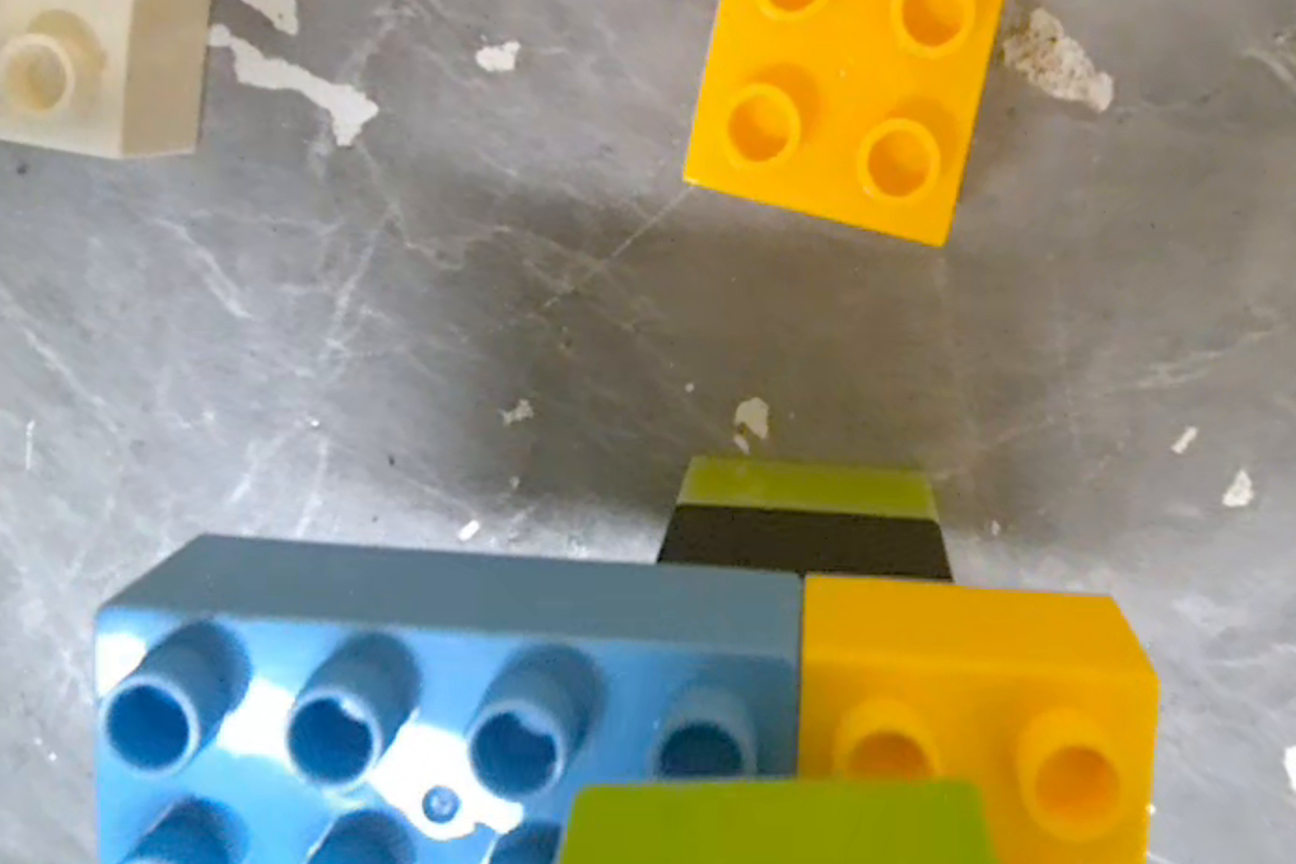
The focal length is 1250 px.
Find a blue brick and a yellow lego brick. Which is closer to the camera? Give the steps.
Blue brick: at (363, 717), depth ≈ 11.4 cm
Yellow lego brick: at (848, 64), depth ≈ 14.5 cm
Depths: 11.4 < 14.5
Answer: blue brick
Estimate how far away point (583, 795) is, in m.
0.089
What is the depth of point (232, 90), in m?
0.166
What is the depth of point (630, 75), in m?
0.164
